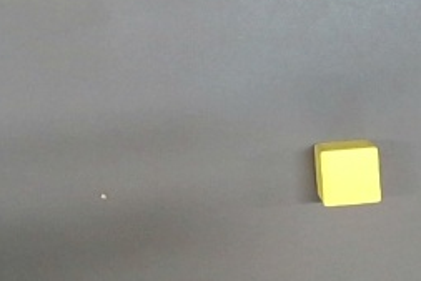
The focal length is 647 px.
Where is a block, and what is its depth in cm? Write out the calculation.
Location: (346, 175)
Endpoints: (346, 140), (350, 205)
Apparent span = sqrt((350 - 346)**2 + (205 - 140)**2) = 65 px
Real span ~ 5.7 cm
Depth = focal length * real span / apparent span = 647 * 5.7 / 65 = 56.7 cm
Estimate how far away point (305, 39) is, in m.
0.58
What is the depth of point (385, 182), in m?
0.60
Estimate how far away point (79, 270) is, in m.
0.61
